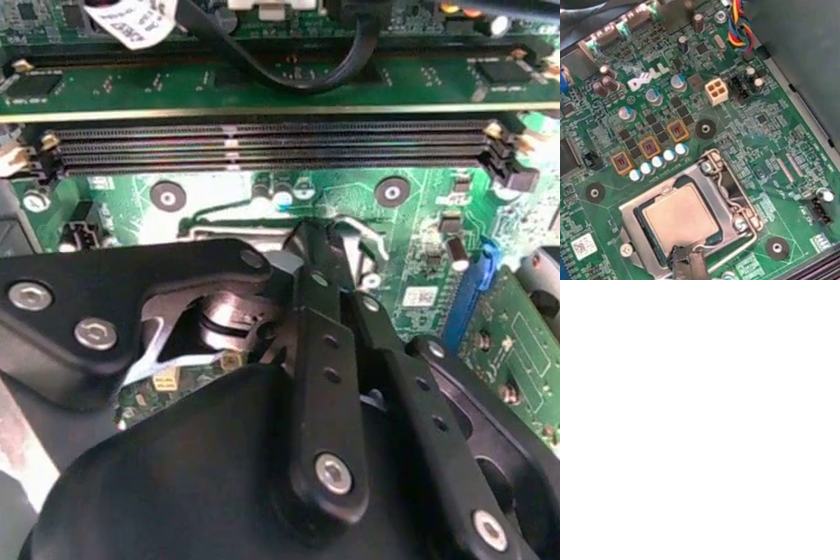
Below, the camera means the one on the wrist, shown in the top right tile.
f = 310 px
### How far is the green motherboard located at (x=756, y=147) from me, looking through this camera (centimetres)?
18.3

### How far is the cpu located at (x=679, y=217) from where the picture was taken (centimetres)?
17.2

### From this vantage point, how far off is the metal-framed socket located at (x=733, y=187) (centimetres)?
17.7

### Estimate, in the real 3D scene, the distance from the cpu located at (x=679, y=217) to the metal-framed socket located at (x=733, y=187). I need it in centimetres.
3.4

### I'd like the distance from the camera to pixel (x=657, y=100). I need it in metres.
0.186

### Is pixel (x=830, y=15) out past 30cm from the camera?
no

